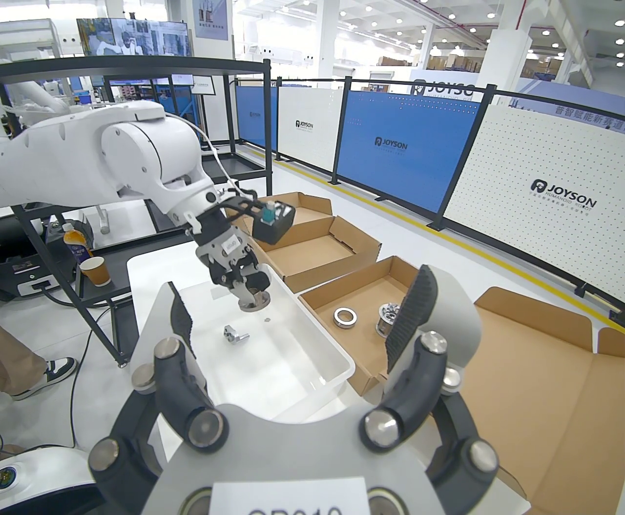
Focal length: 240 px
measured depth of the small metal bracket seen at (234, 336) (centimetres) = 44.1
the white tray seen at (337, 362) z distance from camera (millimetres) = 372
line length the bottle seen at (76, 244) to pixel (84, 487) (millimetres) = 721
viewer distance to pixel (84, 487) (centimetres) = 43.2
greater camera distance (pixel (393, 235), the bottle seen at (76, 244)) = pixel (393, 235)
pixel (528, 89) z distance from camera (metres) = 3.274
